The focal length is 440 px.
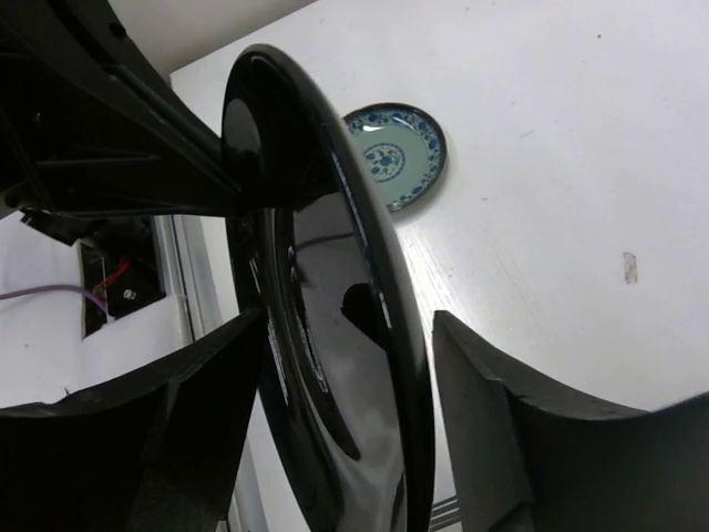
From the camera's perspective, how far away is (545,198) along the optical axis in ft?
1.40

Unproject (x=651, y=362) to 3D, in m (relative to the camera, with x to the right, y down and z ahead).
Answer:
(0.233, 0.081, 0.349)

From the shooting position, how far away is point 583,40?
0.49m

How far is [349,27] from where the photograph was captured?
1.966 feet

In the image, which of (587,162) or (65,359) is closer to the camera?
(587,162)

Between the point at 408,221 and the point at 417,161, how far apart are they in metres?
0.07

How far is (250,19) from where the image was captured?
647 mm

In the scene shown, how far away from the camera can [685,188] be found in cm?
39.9

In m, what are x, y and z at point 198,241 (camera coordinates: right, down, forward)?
(-0.197, -0.026, 0.516)

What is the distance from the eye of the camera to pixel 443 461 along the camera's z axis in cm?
35.8

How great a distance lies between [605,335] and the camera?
366 millimetres

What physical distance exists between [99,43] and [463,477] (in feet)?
0.62

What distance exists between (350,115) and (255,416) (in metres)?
0.35

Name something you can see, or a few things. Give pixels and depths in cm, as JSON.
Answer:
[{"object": "teal plate", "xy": [397, 155], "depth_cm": 48.8}, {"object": "table", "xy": [554, 166], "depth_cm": 44.0}]

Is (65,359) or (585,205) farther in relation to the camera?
(65,359)

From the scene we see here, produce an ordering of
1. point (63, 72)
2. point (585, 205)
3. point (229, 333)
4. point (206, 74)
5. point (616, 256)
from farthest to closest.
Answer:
point (206, 74) → point (585, 205) → point (616, 256) → point (63, 72) → point (229, 333)

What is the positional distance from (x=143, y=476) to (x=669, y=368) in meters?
0.40

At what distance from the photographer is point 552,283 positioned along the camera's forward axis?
0.39 meters
